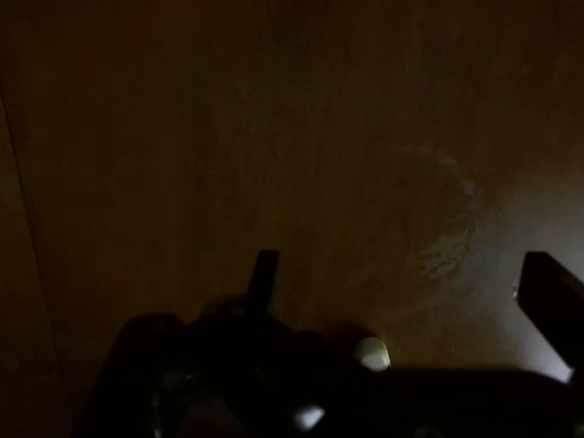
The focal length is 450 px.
- Would you say the point seen at [373, 354] sits under 23 centimetres away from the camera? (Y/N)
- N.
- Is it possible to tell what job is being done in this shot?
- Not clear; no obvious task is visible
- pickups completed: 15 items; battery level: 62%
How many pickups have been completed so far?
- So far, 15 items have been picked up.
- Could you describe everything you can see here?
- The photo is very dark and shows a brown, wood-like surface with a faint pale ring-shaped mark on it. Black gripper parts fill the bottom edge and reach in from the right, with a small whitish rounded thing among them. A soft patch of light reflects off the surface on the right.
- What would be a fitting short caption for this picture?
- Gripper above a dim brown surface
